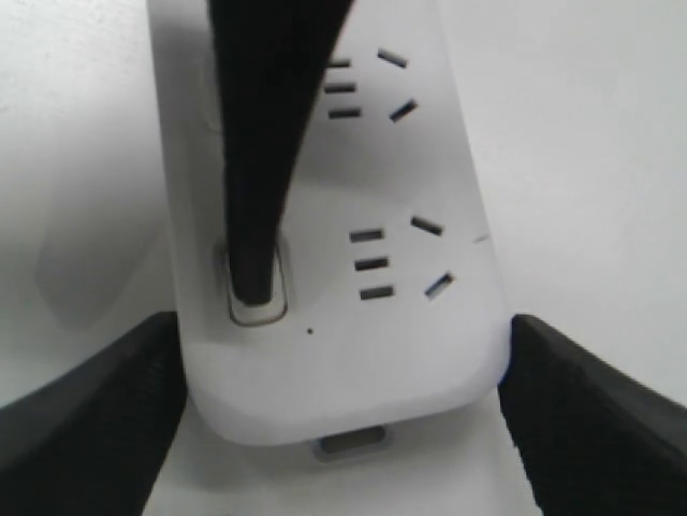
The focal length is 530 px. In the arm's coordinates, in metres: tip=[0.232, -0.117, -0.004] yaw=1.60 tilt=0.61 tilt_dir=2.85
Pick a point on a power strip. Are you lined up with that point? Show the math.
Power strip: at (390, 333)
Going straight down, the gripper lands at: (348, 375)
Error right in the image: about 0.002 m
Error up in the image: about 0.008 m
Image right, in the arm's axes = (cos(yaw), sin(yaw)) = (cos(1.60), sin(1.60)) = (-0.029, 1.000)
Image up, in the arm's axes = (-sin(yaw), cos(yaw)) = (-1.000, -0.029)
Move = error right * image right + error up * image up = 0.002 * (-0.029, 1.000) + 0.008 * (-1.000, -0.029) = (-0.008, 0.002) m
Target = tip + move = (0.232, -0.117) + (-0.008, 0.002) = (0.224, -0.115) m
Distance to move = sqrt((-0.008)^2 + 0.002^2) = 0.008 m
Lined up (within 0.02 m)? 0.008 < 0.02, so yes
